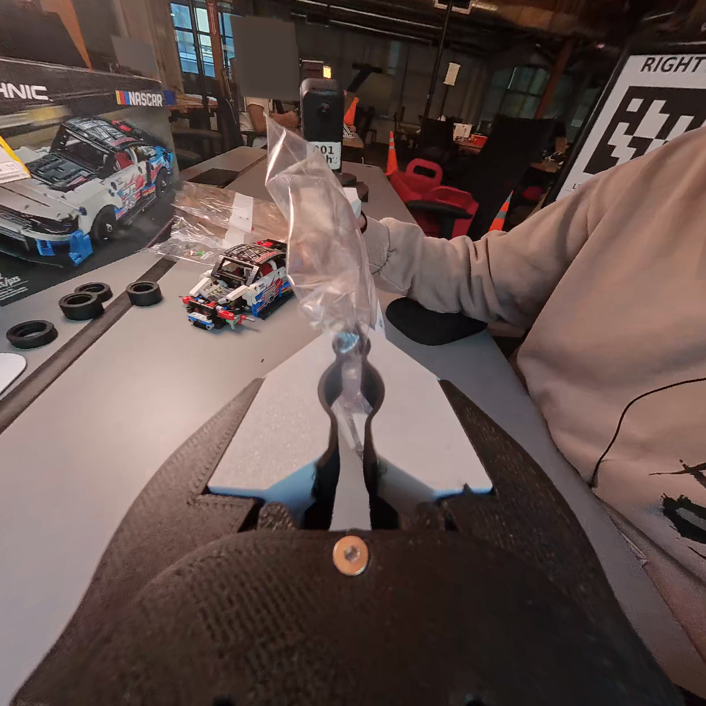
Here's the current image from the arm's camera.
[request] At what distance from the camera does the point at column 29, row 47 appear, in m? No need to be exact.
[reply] 0.83 metres
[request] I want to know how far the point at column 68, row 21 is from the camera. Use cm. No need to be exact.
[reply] 267 centimetres
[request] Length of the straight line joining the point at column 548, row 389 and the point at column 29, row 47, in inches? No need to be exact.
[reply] 60 inches
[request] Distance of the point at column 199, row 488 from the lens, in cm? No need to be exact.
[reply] 6 centimetres
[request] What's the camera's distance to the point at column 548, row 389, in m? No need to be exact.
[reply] 0.38 metres
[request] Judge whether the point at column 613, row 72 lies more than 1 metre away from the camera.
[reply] No
